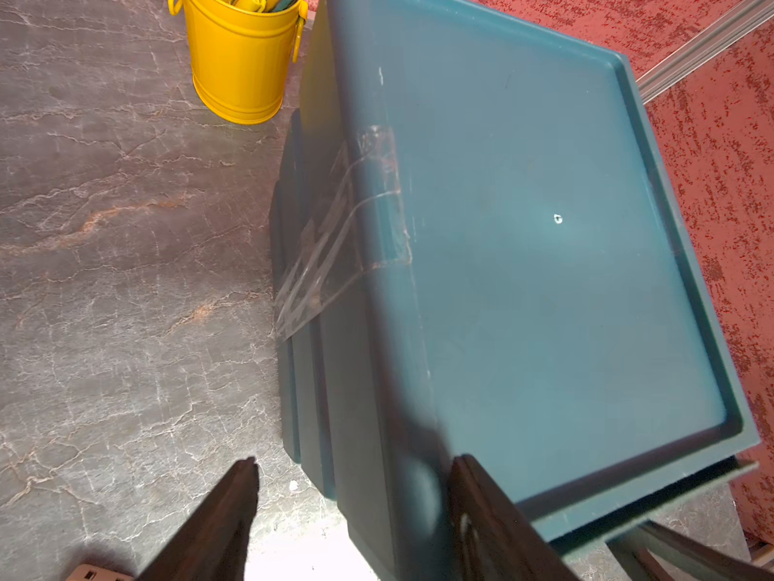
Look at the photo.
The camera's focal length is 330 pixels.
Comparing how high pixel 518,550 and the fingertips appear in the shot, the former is lower.
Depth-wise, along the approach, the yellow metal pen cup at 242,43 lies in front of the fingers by 25.6 centimetres.
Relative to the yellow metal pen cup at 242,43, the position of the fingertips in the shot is lower.
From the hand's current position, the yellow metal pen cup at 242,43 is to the left.
